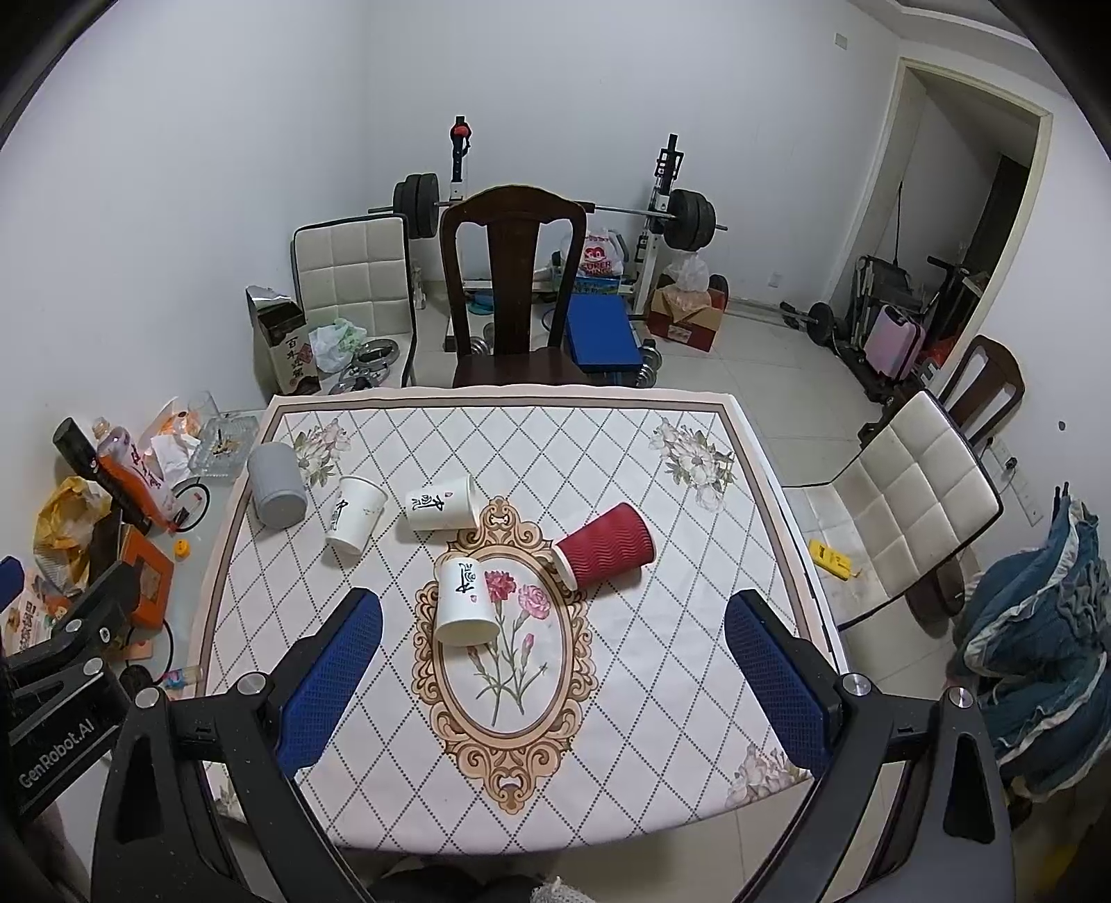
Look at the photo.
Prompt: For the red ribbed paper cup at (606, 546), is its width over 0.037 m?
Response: Yes.

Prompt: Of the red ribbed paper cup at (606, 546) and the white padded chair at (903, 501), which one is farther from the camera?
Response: The white padded chair.

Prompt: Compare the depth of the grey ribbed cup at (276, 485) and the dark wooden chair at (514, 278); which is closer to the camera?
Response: The grey ribbed cup.

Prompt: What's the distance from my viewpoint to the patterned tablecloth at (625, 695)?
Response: 0.450 m.

